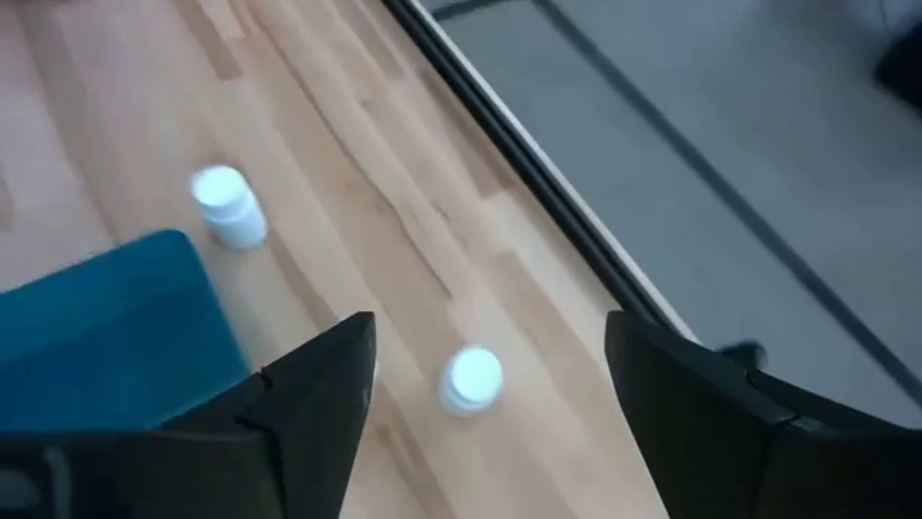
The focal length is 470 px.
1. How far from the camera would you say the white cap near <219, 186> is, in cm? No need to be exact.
Around 35 centimetres.
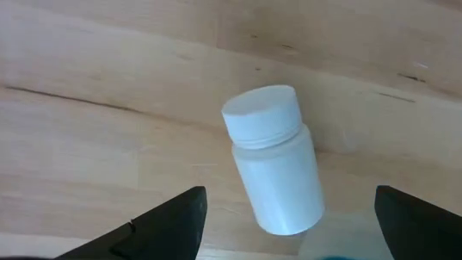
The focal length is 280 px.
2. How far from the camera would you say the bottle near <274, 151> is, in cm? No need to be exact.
Around 13 centimetres.
